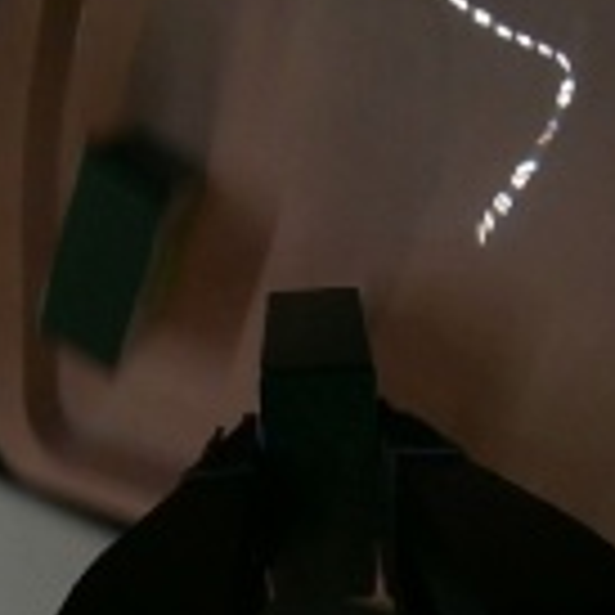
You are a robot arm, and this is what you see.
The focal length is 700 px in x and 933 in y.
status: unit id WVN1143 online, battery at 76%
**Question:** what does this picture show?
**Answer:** it's a dim, blurry view of a dark gripper with a block-shaped thing between its fingers, over a brownish-pink tray-like surface with a dark green block on it.

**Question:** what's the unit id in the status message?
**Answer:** the unit id is WVN1143.

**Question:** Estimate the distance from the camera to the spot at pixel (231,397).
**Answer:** About 8.0 inches

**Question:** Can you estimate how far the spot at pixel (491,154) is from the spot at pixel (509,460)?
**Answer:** About 2.5 inches

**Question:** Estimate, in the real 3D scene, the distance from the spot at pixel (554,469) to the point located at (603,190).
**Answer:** About 2.3 inches

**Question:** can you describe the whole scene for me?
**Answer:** a dark gripper is reaching in from the bottom of the photo, and a dark block-shaped thing sits between its fingers. below it is a brownish-pink tray-like surface with a rounded corner, and a blurry dark green block is on the left. the lighting is dim, with a line of bright reflections at the upper right.

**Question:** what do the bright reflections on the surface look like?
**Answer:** they look like a dashed line of small white spots that bends partway along.

